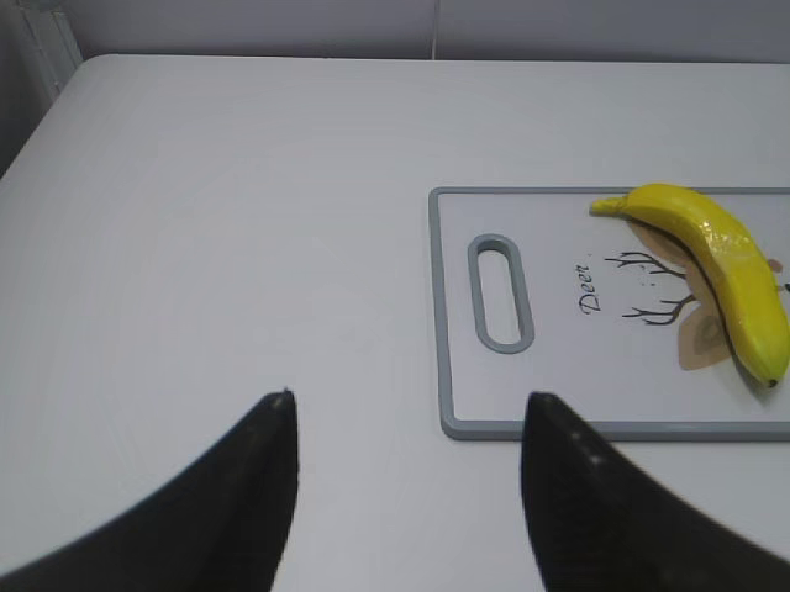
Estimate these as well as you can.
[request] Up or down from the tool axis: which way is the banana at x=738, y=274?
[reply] Down
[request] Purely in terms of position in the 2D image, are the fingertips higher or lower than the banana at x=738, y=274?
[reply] Lower
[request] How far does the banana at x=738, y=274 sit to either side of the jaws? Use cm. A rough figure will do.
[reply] Right by 22 cm
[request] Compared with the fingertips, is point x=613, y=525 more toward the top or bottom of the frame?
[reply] Bottom
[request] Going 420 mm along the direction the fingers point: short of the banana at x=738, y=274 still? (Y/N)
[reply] N
